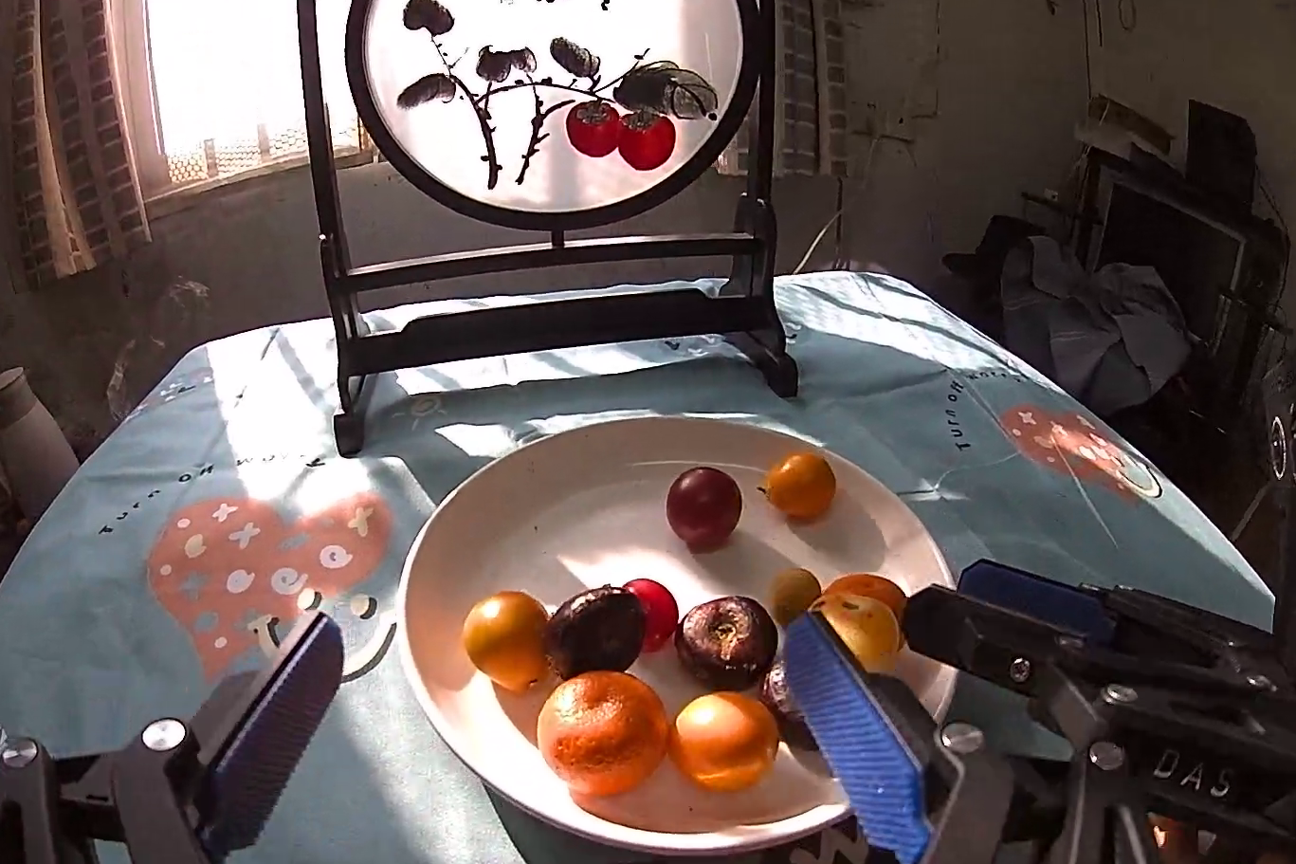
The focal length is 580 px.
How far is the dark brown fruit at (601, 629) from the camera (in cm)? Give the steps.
Actual size ≈ 3.9 cm
Opposite edges: (544, 636), (646, 625)
Apparent size = √((646 - 544)² + (636 - 625)²) = 103 px
Depth = focal length × actual size / apparent size = 580 × 3.9 / 103 = 22.0 cm
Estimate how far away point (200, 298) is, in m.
0.869
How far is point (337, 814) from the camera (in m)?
0.184
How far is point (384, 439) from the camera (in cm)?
40.8
